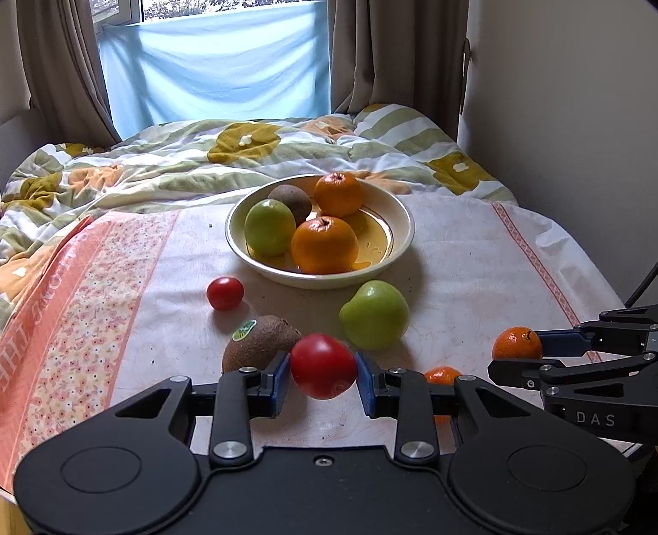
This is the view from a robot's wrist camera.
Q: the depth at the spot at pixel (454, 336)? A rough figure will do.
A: About 26 cm
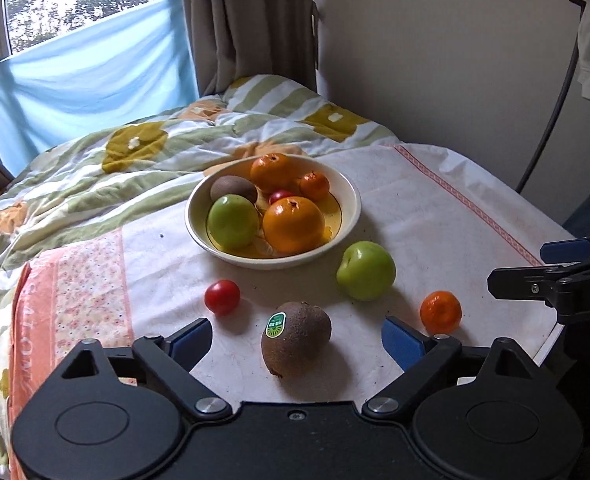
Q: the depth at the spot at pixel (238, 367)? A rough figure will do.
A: About 23 cm
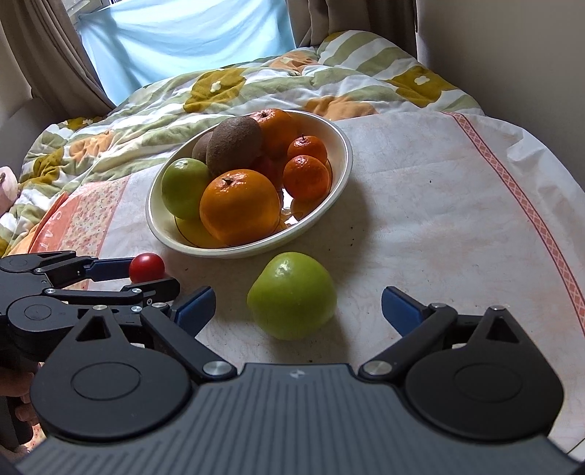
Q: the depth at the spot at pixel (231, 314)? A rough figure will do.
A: About 19 cm
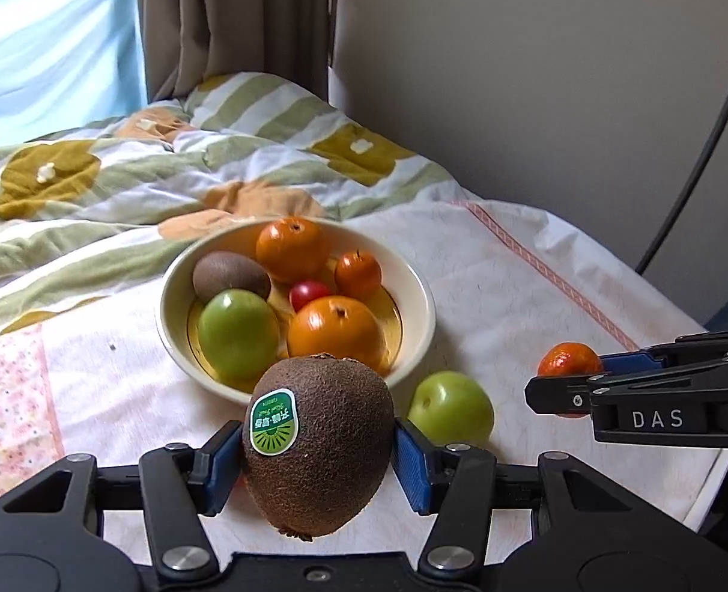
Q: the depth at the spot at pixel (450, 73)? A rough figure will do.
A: About 105 cm
